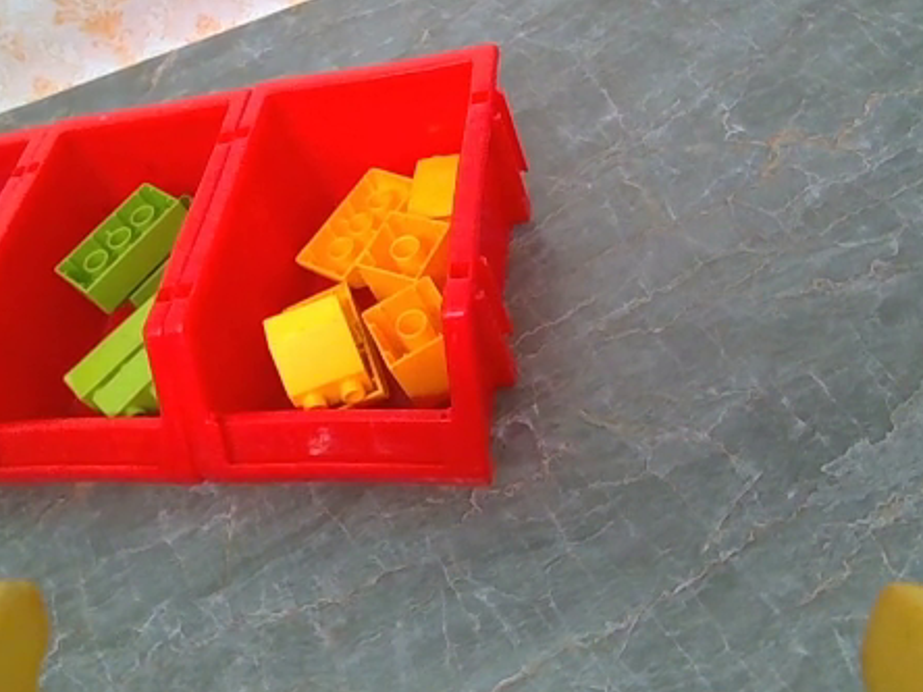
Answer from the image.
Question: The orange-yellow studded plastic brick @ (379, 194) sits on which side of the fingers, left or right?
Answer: left

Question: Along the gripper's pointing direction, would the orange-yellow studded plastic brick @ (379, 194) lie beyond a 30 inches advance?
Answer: no

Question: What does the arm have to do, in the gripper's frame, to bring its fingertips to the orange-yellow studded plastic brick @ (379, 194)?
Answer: left 1.5 inches, down 1.8 inches, forward 12.3 inches

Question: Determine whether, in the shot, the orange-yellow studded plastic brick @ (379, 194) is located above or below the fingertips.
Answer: above

